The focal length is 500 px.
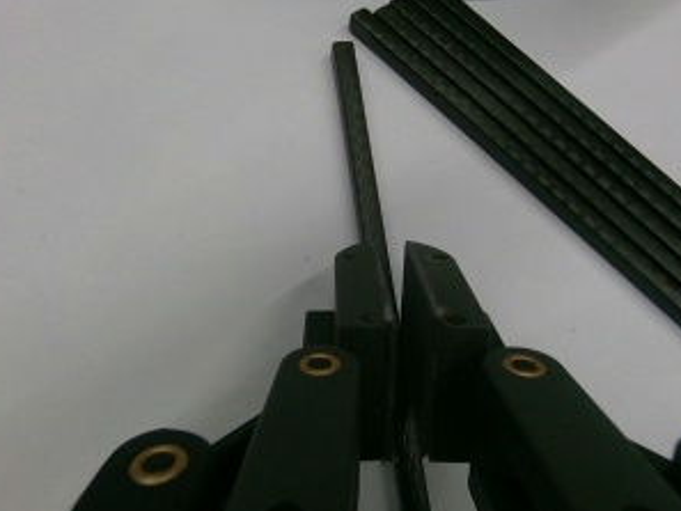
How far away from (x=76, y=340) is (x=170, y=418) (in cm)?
2.8

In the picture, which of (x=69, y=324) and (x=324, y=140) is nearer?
(x=69, y=324)

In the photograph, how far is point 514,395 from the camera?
6.4cm

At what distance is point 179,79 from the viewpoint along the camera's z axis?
5.45 inches

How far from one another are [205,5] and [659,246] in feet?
0.470

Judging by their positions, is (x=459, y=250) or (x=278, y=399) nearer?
(x=278, y=399)

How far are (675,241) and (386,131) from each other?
7.7cm

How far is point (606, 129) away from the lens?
0.132 m

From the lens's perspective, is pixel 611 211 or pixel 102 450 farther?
pixel 611 211

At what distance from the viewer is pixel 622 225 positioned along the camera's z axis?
120 mm

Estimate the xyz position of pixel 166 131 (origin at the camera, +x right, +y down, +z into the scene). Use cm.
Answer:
(-4.6, -3.3, 13.1)

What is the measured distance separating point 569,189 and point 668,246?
27 millimetres

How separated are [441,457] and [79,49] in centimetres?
14.4

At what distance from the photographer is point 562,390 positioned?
6.4 cm

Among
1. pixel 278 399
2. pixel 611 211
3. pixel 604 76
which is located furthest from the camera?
pixel 604 76

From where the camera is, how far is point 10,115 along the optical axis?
132 millimetres

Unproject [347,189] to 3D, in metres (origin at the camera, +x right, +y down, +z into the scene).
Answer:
(0.002, -0.017, 0.126)

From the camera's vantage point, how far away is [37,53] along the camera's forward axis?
14.1 cm

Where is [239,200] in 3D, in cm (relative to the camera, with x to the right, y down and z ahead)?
(-2.5, -1.4, 12.4)

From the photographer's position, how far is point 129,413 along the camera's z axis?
0.103 metres

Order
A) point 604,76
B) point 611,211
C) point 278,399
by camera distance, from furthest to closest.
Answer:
point 604,76, point 611,211, point 278,399

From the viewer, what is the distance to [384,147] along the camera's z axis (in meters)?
0.131

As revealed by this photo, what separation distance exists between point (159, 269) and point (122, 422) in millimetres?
34
